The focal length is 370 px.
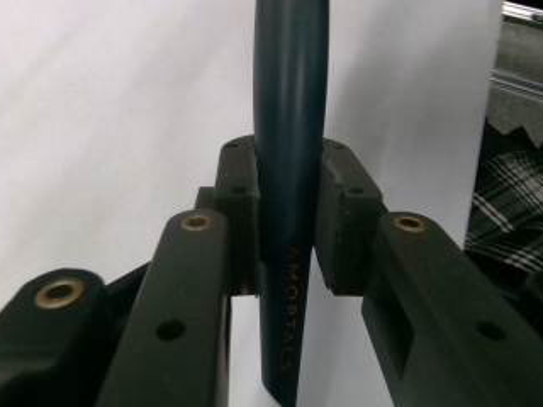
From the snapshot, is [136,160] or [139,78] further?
[139,78]

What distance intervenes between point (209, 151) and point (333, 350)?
0.399 feet

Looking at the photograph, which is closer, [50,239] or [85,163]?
[50,239]

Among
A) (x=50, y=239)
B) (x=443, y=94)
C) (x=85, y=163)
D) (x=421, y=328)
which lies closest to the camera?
(x=421, y=328)

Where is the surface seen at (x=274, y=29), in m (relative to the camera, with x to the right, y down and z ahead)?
(0.001, -0.042, 0.089)

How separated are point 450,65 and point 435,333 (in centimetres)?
25.2

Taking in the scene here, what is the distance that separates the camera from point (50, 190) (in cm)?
19.0

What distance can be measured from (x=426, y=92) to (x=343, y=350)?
0.569ft

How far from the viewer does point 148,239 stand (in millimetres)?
180

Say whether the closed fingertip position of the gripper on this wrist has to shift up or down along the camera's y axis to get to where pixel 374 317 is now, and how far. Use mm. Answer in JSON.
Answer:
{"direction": "down", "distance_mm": 30}

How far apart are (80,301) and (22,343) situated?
1.0 centimetres

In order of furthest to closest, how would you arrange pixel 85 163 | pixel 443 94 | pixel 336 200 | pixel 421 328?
pixel 443 94
pixel 85 163
pixel 336 200
pixel 421 328

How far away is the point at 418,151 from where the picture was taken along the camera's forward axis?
0.714ft

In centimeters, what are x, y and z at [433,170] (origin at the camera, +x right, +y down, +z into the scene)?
(9.2, -1.9, 21.1)

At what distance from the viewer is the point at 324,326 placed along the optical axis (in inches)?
6.50

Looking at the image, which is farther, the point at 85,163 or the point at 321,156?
the point at 85,163

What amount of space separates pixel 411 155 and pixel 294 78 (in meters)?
0.146

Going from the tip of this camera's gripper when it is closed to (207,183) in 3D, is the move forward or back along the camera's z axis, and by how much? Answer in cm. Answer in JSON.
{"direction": "forward", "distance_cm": 9.0}

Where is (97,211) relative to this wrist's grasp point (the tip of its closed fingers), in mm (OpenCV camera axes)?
(-91, 9, 78)

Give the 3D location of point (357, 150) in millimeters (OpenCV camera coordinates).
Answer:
(50, -31, 215)

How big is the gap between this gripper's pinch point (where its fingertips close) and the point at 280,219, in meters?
0.012

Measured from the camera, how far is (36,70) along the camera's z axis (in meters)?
0.232

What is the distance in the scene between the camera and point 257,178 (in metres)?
0.095

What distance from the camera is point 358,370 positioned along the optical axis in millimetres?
157

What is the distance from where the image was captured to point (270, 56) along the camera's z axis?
0.090 m

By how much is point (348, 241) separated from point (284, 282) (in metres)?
0.025

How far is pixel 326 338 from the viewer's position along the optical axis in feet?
0.534
